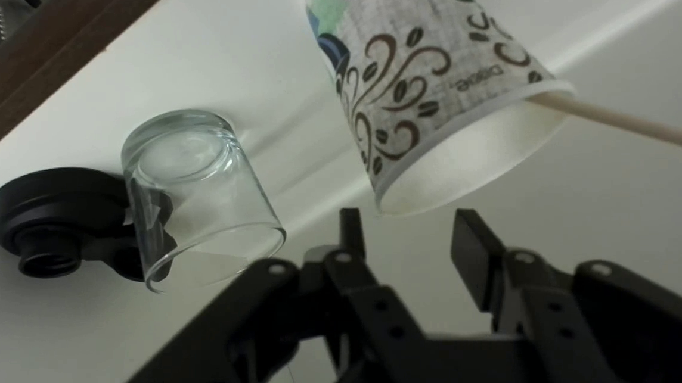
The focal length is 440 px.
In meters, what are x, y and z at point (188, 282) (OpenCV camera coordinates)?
(-0.088, 0.052, 0.248)

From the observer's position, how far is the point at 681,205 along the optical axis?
0.35 m

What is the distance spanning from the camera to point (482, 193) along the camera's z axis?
1.350ft

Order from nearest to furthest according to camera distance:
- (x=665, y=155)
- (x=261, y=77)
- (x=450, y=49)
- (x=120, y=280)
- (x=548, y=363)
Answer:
(x=548, y=363), (x=450, y=49), (x=261, y=77), (x=120, y=280), (x=665, y=155)

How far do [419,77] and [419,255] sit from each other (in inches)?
11.45

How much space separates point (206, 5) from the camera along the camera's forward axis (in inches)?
7.77

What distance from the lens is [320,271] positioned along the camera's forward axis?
12.8 centimetres

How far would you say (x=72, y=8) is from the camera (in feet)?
0.68

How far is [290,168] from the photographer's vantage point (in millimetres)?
368

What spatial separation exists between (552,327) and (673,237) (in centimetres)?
33.5

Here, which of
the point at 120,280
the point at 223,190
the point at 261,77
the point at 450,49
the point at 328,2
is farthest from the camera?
the point at 120,280

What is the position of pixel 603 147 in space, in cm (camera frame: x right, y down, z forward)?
(22.3, -3.8, 38.1)

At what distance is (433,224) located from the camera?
42.5 cm

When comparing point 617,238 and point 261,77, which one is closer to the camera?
point 261,77

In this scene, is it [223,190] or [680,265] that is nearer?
[223,190]

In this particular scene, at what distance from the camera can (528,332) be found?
9.4cm

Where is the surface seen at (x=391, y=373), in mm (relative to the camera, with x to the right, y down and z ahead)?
(9, 31, 74)

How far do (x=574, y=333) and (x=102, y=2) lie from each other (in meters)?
0.22

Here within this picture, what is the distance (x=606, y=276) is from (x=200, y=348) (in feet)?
0.34

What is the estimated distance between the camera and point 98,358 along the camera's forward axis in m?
0.28

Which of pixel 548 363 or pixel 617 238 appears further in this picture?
pixel 617 238

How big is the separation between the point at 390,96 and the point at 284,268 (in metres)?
0.08

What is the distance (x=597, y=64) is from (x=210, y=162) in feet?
1.14
